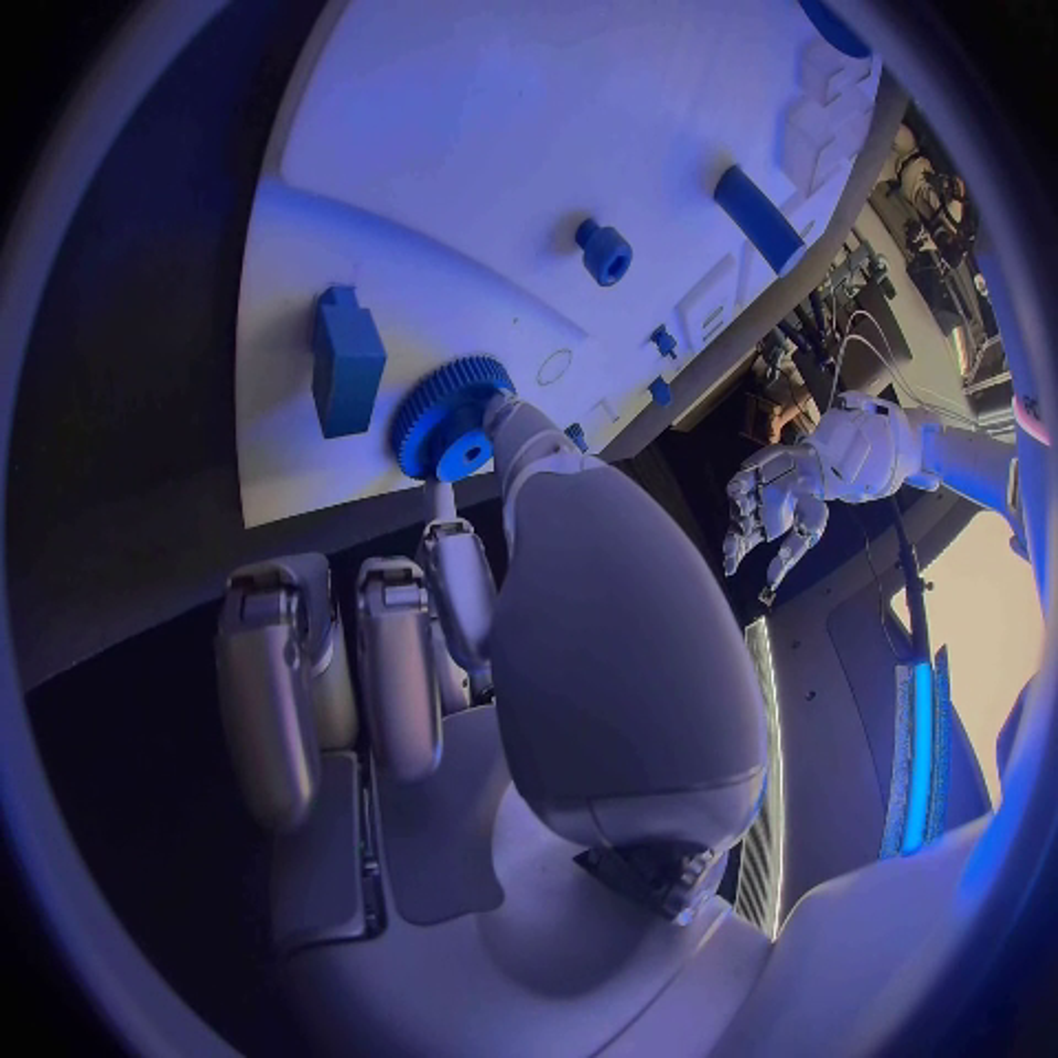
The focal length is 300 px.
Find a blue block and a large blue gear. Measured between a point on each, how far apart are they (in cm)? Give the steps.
Blue block: at (347, 347), depth ≈ 5.3 cm
Large blue gear: at (435, 430), depth ≈ 12.0 cm
Gap across the image ≈ 0.2 cm
Depth gap = 12.0 - 5.3 = 6.7 cm
Total distance = sqrt(gap across the image^2 + depth gap^2) = sqrt(0.2^2 + 6.7^2) = 6.7 cm
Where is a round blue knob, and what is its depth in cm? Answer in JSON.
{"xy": [607, 254], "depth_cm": 6.8}
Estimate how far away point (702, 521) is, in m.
2.362
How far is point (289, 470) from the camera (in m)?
0.100
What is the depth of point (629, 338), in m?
0.178
